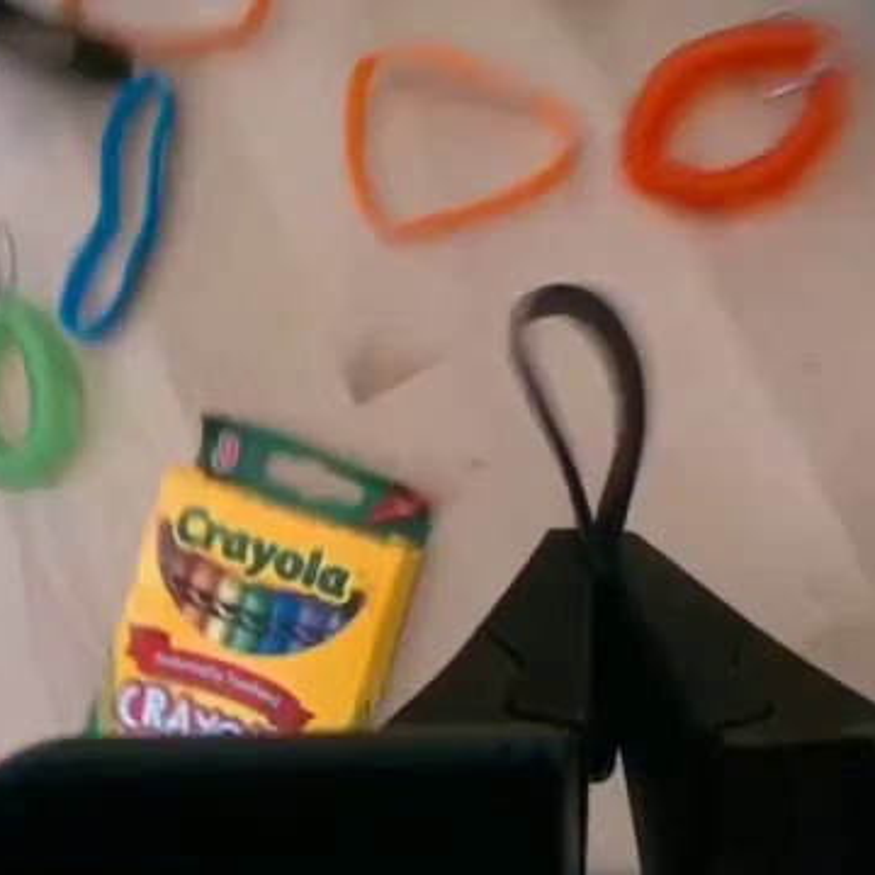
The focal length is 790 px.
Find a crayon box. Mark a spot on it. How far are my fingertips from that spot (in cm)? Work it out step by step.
Where the fingertips would meet: pixel (603, 567), depth ≈ 10.9 cm
Crayon box: pixel (256, 630), depth ≈ 19.3 cm
Forward = object depth − fingertip depth = 19.3 − 10.9 = 8.4 cm
Right of the fingertips ≈ -7.7 cm
Down from the fingertips ≈ 3.0 cm
Straight-line distance = √(forward² + right² + down²) = √(8.4² + (-7.7)² + 3.0²) = 11.8 cm
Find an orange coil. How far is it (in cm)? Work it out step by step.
Position in the image: (781, 44)
Edges: (630, 115), (844, 115)
Span in the image = 844 − 630 = 214 px
Physical span ≈ 5.2 cm
Distance from the camera = focal length × physical span ÷ span in the image = 790 × 5.2 ÷ 214 = 19.2 cm
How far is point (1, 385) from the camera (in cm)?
23.2
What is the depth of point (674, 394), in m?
0.192
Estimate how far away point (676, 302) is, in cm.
19.5
